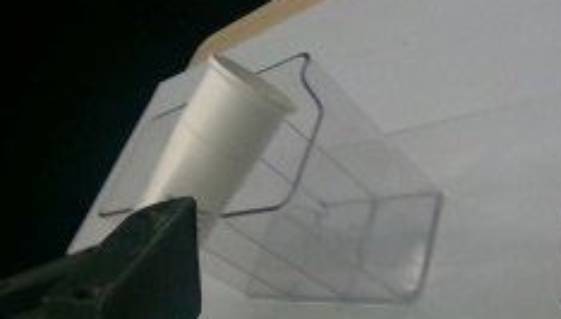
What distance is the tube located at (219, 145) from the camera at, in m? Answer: 0.136 m
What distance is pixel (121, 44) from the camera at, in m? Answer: 1.400 m
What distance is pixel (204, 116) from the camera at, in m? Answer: 0.136 m
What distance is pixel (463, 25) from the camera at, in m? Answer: 0.313 m
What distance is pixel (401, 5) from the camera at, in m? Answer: 0.378 m
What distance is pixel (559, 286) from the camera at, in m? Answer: 0.182 m
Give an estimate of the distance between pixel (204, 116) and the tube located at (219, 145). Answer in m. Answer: 0.008 m
